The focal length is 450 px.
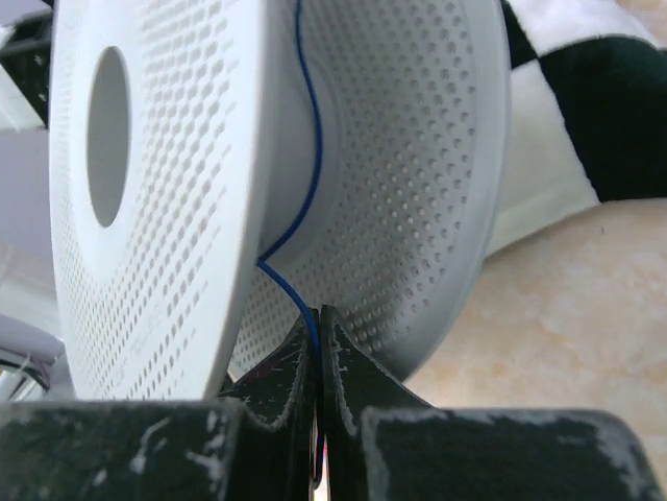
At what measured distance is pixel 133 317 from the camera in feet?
0.39

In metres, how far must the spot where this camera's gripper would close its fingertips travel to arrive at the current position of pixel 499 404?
0.28

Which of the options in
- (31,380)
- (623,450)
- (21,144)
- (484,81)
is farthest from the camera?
(31,380)

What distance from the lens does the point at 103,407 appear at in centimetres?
3.3

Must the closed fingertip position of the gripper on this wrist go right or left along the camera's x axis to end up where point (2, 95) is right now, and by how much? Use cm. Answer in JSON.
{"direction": "left", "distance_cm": 21.7}

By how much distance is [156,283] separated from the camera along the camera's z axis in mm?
110

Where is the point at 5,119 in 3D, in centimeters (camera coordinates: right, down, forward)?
(-22.8, -9.1, 31.1)

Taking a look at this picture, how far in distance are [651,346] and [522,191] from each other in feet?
0.48

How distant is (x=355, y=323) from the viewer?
0.14 meters

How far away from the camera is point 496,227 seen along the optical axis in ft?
1.25

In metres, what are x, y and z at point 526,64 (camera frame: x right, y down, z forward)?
(0.133, -0.128, 0.308)

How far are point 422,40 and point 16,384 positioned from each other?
102.0 centimetres

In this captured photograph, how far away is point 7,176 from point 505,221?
71.1 centimetres

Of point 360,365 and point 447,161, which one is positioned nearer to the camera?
point 360,365

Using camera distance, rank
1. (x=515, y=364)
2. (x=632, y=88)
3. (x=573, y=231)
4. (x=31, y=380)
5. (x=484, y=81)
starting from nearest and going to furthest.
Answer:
(x=484, y=81), (x=632, y=88), (x=515, y=364), (x=573, y=231), (x=31, y=380)

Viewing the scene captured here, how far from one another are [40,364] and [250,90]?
0.93 meters

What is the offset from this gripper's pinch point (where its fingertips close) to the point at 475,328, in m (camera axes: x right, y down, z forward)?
(0.134, 0.050, 0.264)

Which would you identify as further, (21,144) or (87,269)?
(21,144)

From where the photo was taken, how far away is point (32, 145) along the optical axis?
0.68m

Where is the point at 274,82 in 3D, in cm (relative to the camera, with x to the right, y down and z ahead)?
(-1.0, -2.8, 7.4)

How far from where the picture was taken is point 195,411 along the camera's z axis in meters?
0.03

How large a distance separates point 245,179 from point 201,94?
0.088 feet

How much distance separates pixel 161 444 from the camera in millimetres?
31

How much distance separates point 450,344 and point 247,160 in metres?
0.38

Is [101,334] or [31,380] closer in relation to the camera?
[101,334]

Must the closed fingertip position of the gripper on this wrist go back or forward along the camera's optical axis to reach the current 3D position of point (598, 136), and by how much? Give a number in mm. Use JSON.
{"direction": "forward", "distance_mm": 158}

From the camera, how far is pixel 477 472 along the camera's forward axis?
30 millimetres
